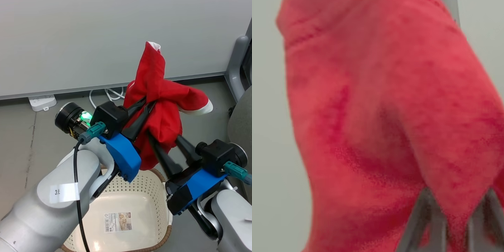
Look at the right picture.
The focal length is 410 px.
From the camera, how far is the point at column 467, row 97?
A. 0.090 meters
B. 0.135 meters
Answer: A
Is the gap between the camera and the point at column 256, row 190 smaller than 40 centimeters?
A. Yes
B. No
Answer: B
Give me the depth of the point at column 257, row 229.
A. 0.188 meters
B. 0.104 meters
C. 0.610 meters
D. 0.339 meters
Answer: C
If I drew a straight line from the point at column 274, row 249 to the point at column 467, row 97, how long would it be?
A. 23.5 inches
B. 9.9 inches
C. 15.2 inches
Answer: A
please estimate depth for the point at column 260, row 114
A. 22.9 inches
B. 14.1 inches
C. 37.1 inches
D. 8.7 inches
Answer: A
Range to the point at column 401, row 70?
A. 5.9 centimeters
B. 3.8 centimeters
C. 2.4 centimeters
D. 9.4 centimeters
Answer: D
